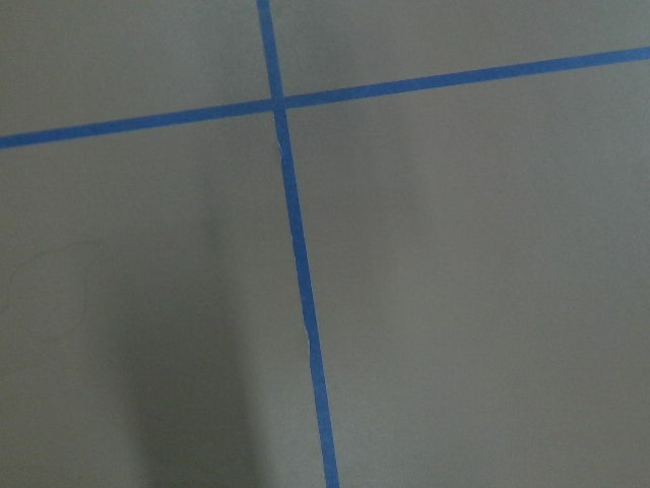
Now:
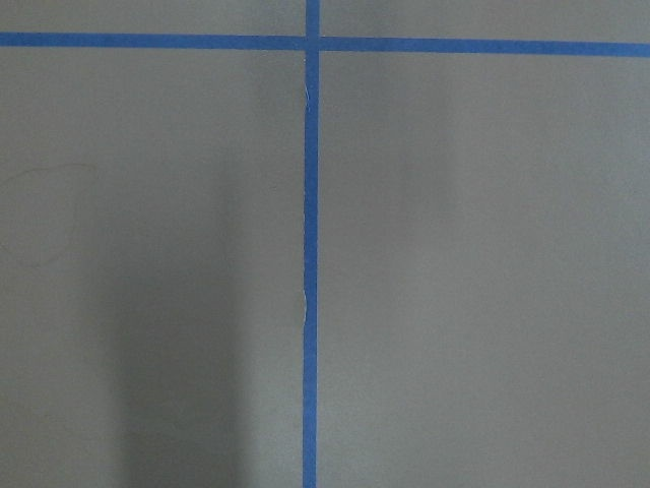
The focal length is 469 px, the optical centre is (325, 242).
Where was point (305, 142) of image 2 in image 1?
[285, 192]
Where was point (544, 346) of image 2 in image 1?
[534, 344]
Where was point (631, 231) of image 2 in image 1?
[594, 226]
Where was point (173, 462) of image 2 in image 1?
out of view
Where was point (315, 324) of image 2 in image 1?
[319, 356]
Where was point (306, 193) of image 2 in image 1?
[293, 237]
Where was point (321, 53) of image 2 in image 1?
[287, 111]
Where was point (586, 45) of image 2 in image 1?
[524, 66]
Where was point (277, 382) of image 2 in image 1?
[293, 416]
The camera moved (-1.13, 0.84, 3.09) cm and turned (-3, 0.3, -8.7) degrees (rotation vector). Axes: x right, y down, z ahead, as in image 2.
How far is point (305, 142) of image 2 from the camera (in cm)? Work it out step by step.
Same point in image 1: (285, 192)
Lens distortion: small
Without the rotation = (285, 192) rotated by (3, -0.3, 8.7) degrees = (292, 161)
Disparity in y = 161 - 142 = 19 px
Pixels from centre = 161 - 242 = -81 px
Depth = (focal length * move down - pixels from centre * move ahead) / disparity = (469 * 0.84 - (-81) * 3.09) / 19 = (393.96 - (-250.29)) / 19 = 644.25 / 19 = 33.9 cm
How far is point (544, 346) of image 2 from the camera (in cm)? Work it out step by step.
Same point in image 1: (534, 344)
Lens distortion: small
Without the rotation = (534, 344) rotated by (3, -0.3, 8.7) degrees = (513, 348)
Disparity in x = 513 - 544 = -31 px
Pixels from centre = 513 - 325 = 188 px
Depth = (focal length * move right - pixels from centre * move ahead) / disparity = (469 * (-1.13) - 188 * 3.09) / (-31) = (-529.97 - 580.92) / (-31) = -1110.89 / (-31) = 35.8 cm
